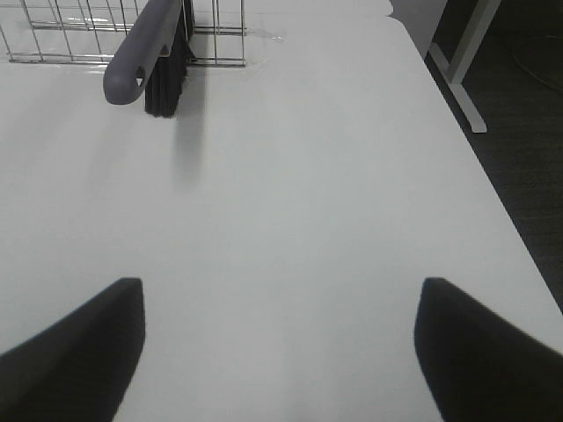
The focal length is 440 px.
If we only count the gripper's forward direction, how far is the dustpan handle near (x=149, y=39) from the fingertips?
roughly 316 mm
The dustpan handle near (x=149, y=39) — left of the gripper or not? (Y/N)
Y
